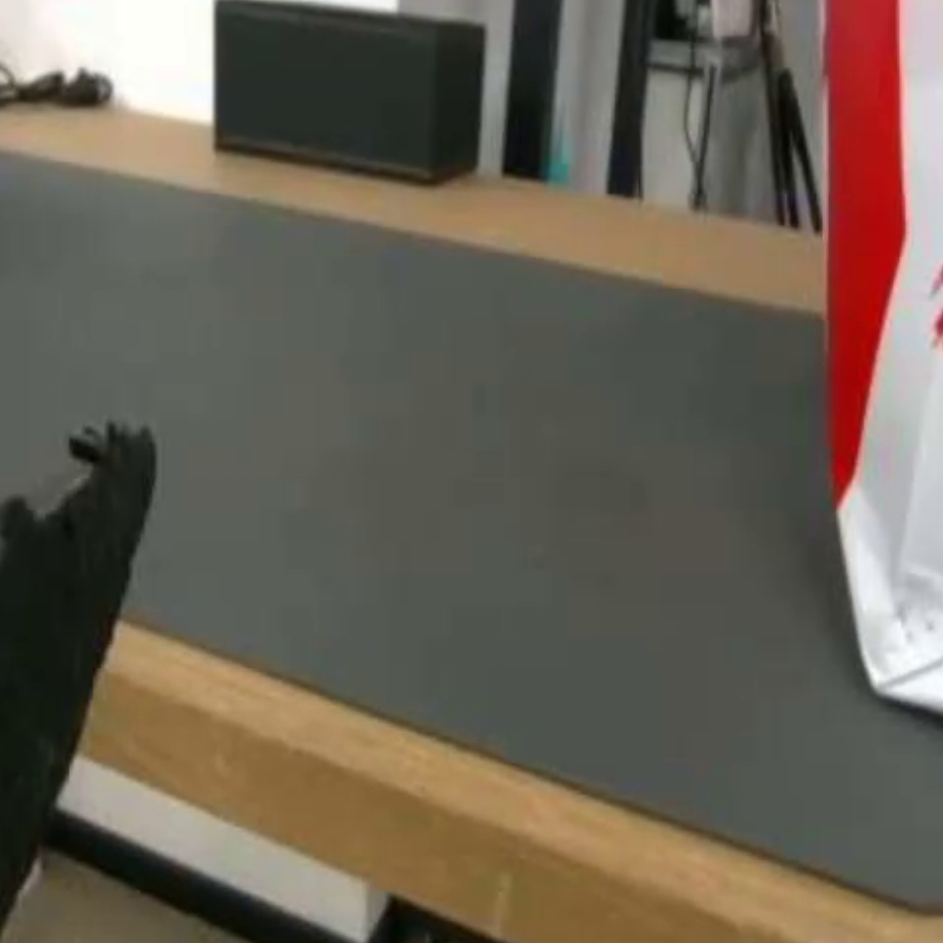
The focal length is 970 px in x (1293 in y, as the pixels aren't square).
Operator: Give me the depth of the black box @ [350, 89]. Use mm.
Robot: Roughly 778 mm.
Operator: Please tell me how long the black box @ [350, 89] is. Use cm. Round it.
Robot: Roughly 22 cm.
